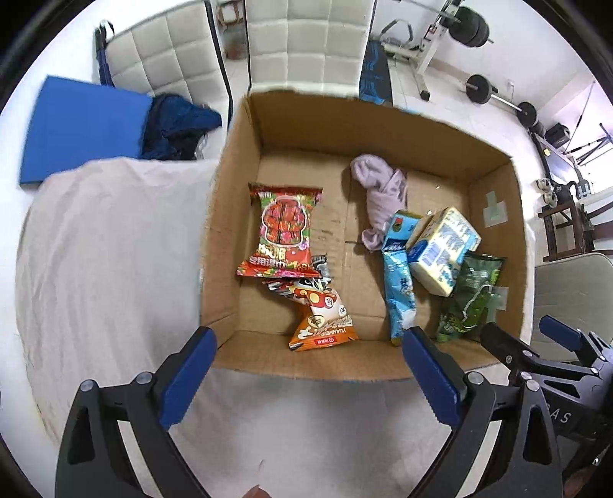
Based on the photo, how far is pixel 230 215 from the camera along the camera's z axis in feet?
0.677

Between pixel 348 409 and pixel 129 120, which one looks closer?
pixel 348 409

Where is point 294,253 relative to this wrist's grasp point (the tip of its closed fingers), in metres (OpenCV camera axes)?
(-0.013, -0.042, 0.094)

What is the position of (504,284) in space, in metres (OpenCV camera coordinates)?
(0.234, 0.028, 0.207)

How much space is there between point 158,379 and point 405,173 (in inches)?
12.93

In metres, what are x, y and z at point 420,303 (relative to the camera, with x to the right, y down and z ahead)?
(0.137, 0.052, 0.261)

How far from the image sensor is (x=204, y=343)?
0.097 metres

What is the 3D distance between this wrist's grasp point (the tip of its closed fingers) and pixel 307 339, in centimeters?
8.7

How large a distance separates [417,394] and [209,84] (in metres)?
0.949

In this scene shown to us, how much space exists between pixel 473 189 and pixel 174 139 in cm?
75.0

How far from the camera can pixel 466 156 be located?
22.9 cm

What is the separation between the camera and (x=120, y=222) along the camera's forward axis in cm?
26.3

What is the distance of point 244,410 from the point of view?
0.795ft

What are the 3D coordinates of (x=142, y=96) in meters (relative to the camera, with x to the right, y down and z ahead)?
(-0.517, -0.514, 0.458)

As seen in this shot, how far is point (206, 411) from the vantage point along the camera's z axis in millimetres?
239

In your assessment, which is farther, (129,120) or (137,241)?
(129,120)

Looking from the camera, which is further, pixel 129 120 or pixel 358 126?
pixel 129 120

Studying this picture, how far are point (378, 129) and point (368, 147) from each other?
34mm

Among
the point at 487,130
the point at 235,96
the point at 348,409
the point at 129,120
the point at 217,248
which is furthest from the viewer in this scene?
the point at 487,130

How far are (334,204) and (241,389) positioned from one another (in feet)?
0.824

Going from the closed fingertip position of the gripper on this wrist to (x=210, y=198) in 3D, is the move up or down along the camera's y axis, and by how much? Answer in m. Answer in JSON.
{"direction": "up", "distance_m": 0.085}

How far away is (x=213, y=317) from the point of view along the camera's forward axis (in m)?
0.181

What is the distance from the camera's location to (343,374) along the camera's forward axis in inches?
6.34

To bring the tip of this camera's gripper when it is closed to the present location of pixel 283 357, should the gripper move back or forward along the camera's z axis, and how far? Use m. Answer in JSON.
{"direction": "forward", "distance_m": 0.057}

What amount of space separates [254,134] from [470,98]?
213.9 cm

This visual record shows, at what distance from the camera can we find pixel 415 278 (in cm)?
25.7

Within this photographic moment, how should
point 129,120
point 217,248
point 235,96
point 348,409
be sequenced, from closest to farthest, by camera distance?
point 217,248 → point 348,409 → point 129,120 → point 235,96
